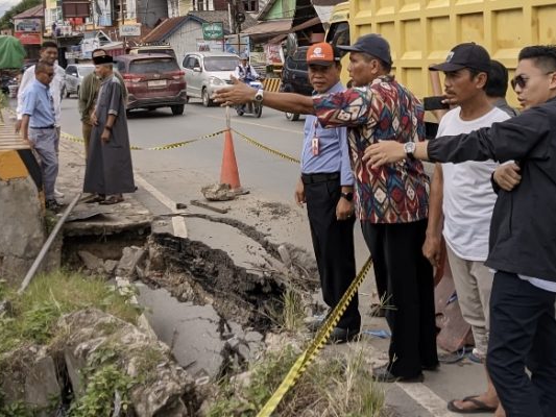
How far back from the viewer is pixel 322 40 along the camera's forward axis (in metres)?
13.6

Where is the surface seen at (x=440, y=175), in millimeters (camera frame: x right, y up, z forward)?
(812, 164, 4387)

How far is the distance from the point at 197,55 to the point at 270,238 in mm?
20920

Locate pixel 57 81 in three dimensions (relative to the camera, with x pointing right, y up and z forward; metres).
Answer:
(-2.68, 1.54, 10.58)

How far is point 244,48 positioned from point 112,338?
45.3m

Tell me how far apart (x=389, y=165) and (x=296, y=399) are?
132 centimetres

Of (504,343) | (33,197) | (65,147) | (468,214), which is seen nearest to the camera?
(504,343)

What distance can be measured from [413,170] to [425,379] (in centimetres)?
115

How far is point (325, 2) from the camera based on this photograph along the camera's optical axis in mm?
29853

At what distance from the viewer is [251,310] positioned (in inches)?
256

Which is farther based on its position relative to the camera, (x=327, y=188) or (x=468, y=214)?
(x=327, y=188)

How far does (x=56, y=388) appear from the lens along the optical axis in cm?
464

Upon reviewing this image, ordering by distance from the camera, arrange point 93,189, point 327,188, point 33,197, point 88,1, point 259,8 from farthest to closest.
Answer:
1. point 88,1
2. point 259,8
3. point 93,189
4. point 33,197
5. point 327,188

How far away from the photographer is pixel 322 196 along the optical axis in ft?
17.5

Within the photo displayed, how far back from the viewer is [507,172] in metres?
3.43

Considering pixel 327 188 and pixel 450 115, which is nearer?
pixel 450 115

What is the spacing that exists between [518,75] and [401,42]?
465 cm

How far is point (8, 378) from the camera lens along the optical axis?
4557 millimetres

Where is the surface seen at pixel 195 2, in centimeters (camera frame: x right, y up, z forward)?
(-631, 1579, 6679)

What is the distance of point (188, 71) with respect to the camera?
29.1 m

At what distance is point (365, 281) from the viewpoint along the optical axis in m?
6.89

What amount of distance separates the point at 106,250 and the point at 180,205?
4.89 feet

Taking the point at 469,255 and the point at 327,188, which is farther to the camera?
the point at 327,188
